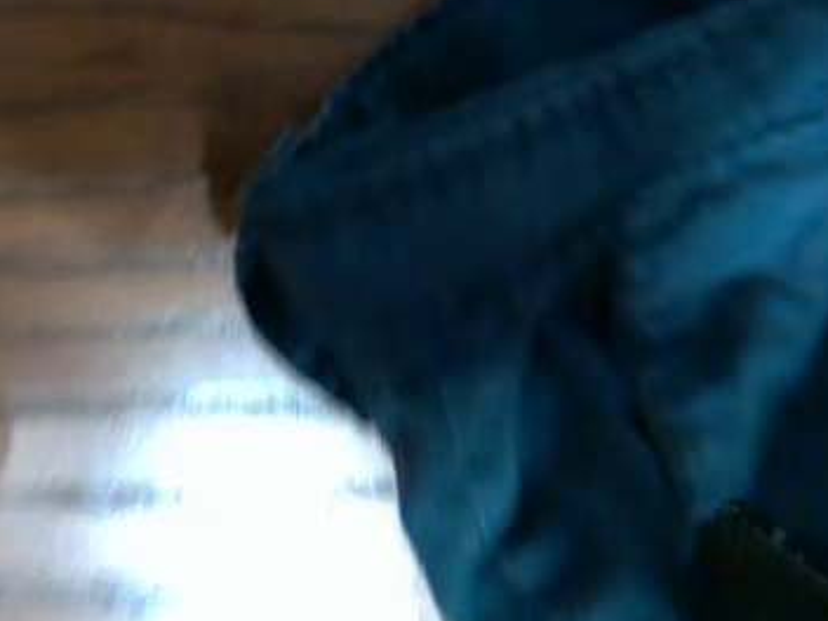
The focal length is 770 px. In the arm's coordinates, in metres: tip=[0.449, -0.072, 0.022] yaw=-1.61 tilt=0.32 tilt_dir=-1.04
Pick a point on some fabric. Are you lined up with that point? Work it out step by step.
Fabric: pixel (666, 224)
Where the gripper would land: (289, 444)
Gap right in the picture ≈ 0.050 m
Gap up in the picture ≈ 0.036 m
Picture right, in the arm's axes = (cos(yaw), sin(yaw)) = (cos(-1.61), sin(-1.61)) = (-0.039, -0.999)
Picture up, in the arm's axes = (-sin(yaw), cos(yaw)) = (0.999, -0.039)
Move = gap right × picture right + gap up × picture up = 0.050 × (-0.039, -0.999) + 0.036 × (0.999, -0.039) = (0.034, -0.051) m
Target = tip + move = (0.449, -0.072) + (0.034, -0.051) = (0.483, -0.123) m
Distance to move = √(0.034² + (-0.051)²) = 0.061 m
Lined up (within 0.02 m)? 0.061 ≥ 0.02, so no
